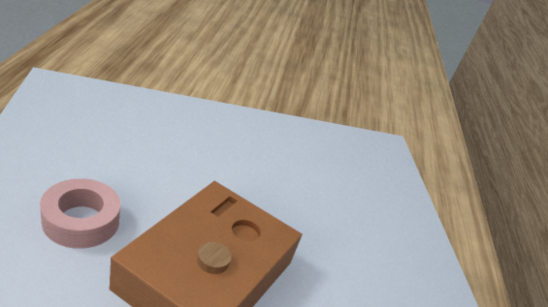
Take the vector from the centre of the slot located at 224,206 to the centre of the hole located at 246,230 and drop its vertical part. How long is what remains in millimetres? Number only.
28
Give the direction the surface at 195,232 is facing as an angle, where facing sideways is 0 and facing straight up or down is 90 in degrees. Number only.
90
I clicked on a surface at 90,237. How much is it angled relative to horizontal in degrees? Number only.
90
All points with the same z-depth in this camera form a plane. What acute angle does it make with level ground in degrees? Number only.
56
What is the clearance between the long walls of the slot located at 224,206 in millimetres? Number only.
8
